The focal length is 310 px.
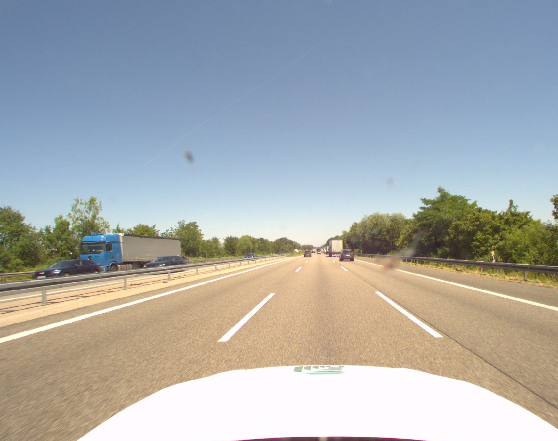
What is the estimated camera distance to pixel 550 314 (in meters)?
6.16

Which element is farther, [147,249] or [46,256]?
[46,256]

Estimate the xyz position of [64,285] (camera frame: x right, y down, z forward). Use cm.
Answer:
(-669, 208, 1060)

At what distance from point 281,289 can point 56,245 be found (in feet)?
126

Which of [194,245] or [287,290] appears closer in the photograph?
[287,290]

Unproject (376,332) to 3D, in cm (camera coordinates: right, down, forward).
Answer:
(181, 204, 542)

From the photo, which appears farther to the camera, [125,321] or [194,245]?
[194,245]

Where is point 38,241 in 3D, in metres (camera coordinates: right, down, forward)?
(-26.91, 2.60, 38.70)

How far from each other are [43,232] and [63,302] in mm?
37896

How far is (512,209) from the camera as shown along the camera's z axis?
28.1 meters

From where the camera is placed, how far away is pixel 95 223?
44904 millimetres

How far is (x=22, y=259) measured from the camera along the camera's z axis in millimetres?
36528

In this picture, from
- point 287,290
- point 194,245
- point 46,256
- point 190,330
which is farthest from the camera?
point 194,245

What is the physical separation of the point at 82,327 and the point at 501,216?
29294mm

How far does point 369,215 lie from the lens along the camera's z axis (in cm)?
7145

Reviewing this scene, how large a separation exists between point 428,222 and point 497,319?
3117 cm

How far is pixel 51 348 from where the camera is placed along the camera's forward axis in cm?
528

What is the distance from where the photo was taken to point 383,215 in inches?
2716

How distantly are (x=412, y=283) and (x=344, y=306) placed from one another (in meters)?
6.67

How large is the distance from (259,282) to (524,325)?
11.3m

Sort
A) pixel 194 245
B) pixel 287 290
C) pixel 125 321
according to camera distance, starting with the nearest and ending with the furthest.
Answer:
pixel 125 321
pixel 287 290
pixel 194 245

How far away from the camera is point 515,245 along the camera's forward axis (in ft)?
62.0

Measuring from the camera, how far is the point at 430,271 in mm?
20356
